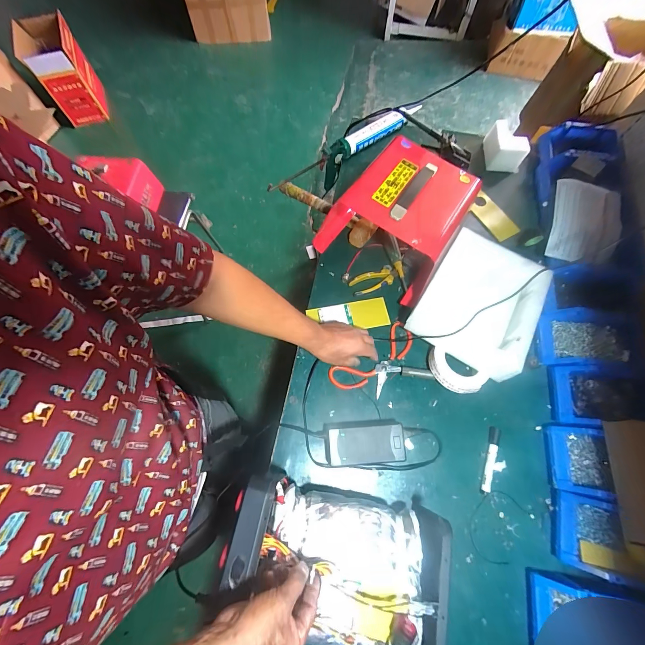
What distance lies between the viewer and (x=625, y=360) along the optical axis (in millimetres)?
632

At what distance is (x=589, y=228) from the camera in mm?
715

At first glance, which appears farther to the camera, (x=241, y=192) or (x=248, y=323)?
(x=241, y=192)

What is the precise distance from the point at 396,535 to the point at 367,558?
0.06 m

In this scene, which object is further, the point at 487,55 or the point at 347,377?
the point at 487,55

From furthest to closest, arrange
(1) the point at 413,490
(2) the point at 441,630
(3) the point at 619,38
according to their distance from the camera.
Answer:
(3) the point at 619,38 > (1) the point at 413,490 > (2) the point at 441,630

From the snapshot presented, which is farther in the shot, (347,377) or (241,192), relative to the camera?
(241,192)

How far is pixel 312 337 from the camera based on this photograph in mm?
531

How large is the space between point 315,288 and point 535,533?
659mm

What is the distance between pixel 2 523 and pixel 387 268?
2.353 feet

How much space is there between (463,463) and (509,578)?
19.2cm

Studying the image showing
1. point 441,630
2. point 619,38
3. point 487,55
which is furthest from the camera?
point 487,55

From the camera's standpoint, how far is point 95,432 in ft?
0.68

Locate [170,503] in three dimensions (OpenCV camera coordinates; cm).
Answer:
(-15.2, 18.2, 30.7)

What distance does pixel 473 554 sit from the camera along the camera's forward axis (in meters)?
0.56

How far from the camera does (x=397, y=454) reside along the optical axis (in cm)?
58.0

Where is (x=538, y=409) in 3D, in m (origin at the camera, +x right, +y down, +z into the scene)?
(0.452, 0.183, 0.643)

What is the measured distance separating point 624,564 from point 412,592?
0.38 metres

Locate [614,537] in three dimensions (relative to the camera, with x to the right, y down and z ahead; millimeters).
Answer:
(508, 375, 534)

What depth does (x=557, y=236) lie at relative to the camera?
2.361 feet

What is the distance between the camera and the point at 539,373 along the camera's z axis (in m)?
0.66

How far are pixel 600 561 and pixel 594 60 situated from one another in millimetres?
1345

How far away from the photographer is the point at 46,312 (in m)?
0.17
